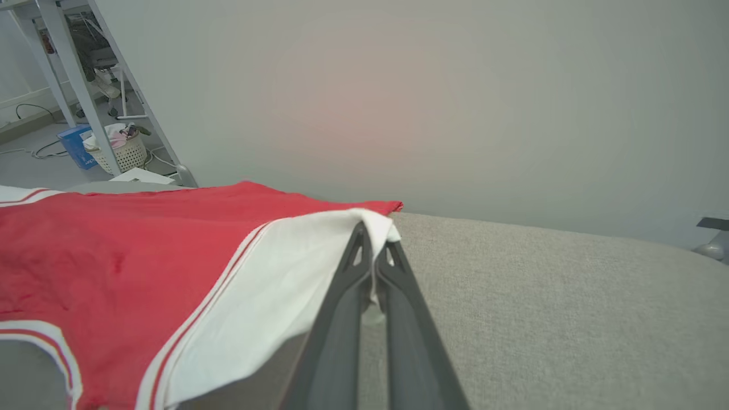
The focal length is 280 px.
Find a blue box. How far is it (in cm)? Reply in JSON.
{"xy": [72, 137], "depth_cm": 138.7}
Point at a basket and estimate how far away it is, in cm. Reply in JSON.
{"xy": [130, 154], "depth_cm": 134.3}
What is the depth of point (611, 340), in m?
0.215
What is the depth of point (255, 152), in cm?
66.4
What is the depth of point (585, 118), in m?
0.385
